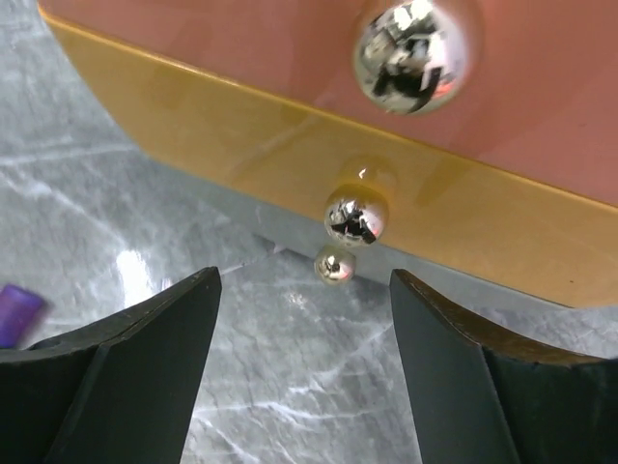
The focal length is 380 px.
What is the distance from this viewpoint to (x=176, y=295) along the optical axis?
0.364 ft

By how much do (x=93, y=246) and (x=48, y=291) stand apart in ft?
0.133

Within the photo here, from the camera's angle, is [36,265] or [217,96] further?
[36,265]

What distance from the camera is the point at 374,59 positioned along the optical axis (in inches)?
3.06

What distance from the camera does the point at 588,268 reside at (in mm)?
129

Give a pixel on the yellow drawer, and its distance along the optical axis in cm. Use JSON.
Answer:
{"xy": [193, 126], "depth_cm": 13.9}

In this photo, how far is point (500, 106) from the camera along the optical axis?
83 mm

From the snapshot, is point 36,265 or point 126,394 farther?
point 36,265

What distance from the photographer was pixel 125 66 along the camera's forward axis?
0.390ft

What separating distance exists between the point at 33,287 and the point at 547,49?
31.4 centimetres

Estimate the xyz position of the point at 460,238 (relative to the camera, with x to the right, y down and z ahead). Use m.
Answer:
(0.053, 0.003, 0.140)

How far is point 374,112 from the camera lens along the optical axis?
97 millimetres

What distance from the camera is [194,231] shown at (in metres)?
0.274

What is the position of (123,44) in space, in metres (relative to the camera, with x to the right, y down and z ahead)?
(-0.056, -0.054, 0.109)

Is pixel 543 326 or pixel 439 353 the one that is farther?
pixel 543 326

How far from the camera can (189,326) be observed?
0.116m

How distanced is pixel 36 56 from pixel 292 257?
0.921 feet

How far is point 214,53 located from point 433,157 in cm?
6.4
